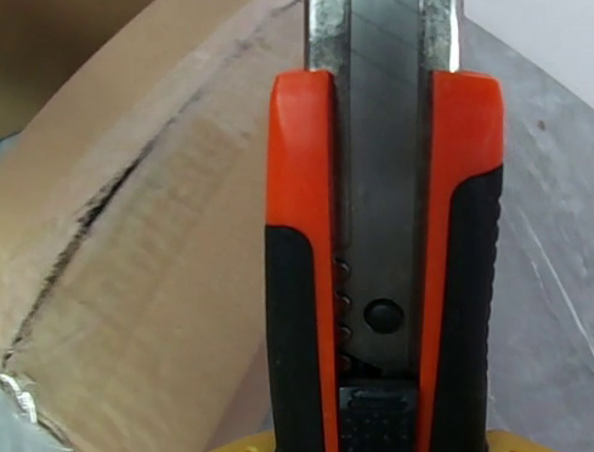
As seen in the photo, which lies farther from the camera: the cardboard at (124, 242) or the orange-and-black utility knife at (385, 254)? the cardboard
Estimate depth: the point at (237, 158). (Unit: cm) The point at (237, 158) sits about 17.9 centimeters away.
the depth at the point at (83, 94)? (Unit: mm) 194 millimeters.
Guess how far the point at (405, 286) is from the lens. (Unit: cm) Roughly 6.7 centimeters from the viewpoint.
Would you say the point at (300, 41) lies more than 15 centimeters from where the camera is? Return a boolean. True
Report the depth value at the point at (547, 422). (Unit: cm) About 33.2 centimeters.
